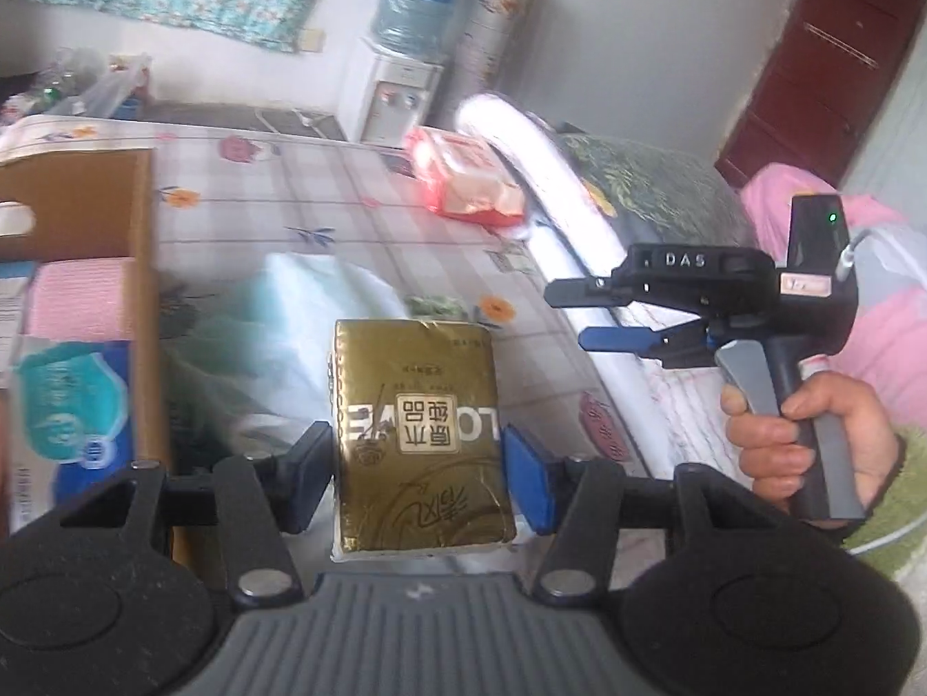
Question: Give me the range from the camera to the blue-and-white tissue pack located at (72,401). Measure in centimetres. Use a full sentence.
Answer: The blue-and-white tissue pack located at (72,401) appears at a camera distance of 23.9 centimetres.

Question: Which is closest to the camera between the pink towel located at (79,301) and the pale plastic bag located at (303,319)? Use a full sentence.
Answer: Of the two, the pink towel located at (79,301) and the pale plastic bag located at (303,319), the one nearest the camera is the pale plastic bag.

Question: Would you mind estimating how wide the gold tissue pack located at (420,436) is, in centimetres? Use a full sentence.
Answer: A grasp on the gold tissue pack located at (420,436) requires a jaw opening of about 4.5 centimetres.

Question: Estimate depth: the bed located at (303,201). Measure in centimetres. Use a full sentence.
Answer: The bed located at (303,201) appears at a camera distance of 55.2 centimetres.

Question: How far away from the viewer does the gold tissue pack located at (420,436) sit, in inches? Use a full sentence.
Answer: The gold tissue pack located at (420,436) is at a depth of 5.4 inches.

